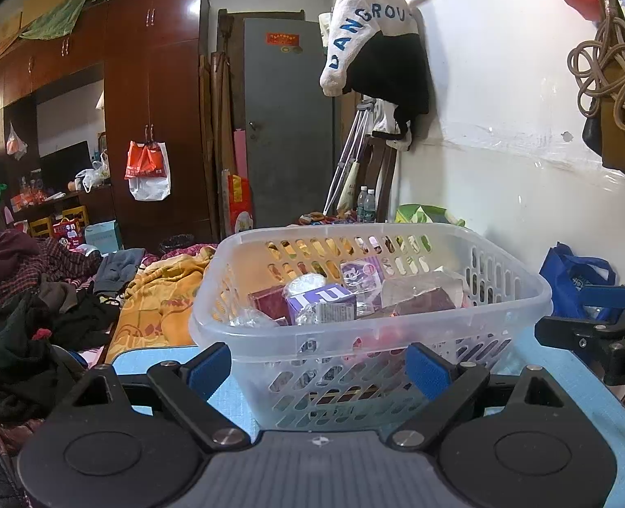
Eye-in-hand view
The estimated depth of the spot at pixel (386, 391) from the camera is 0.21 metres.
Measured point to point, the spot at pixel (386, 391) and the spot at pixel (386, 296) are 0.08 metres apart.
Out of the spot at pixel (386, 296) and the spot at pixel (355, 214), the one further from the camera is the spot at pixel (355, 214).
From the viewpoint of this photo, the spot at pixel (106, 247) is 1.94 metres away.
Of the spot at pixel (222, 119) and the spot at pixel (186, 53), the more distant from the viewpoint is the spot at pixel (222, 119).
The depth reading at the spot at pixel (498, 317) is 0.18 metres.
